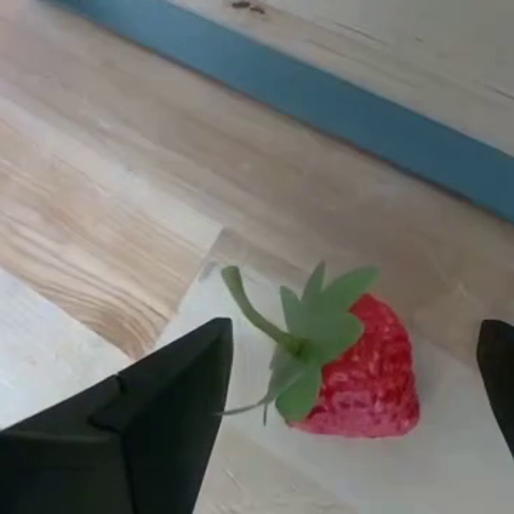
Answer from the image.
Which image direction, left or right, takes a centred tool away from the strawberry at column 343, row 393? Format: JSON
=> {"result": "left"}
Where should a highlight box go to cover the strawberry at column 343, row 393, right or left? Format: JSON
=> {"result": "right"}
